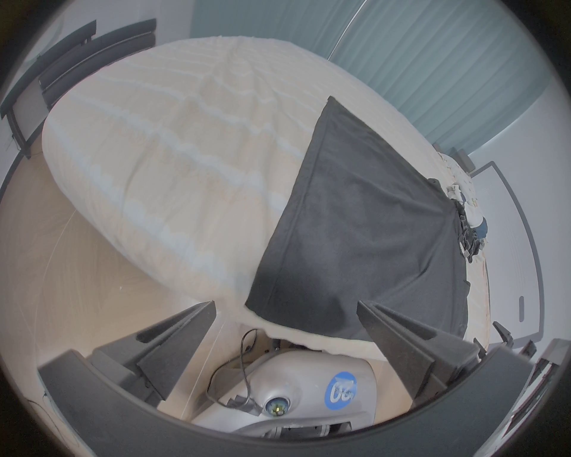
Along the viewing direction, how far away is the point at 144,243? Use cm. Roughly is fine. around 10 centimeters
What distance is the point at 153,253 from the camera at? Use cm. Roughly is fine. around 10 centimeters
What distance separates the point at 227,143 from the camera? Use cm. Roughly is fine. around 15 centimeters
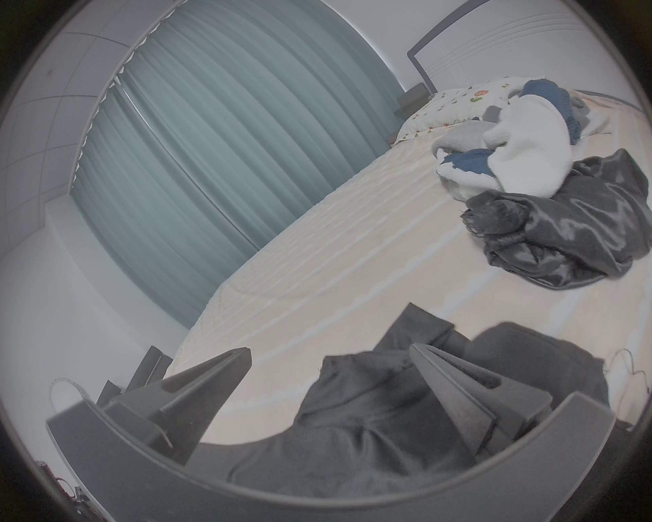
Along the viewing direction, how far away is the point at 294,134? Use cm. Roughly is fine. around 108 centimeters
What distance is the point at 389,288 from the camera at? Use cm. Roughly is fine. around 21 centimeters
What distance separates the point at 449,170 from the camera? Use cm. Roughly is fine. around 20 centimeters
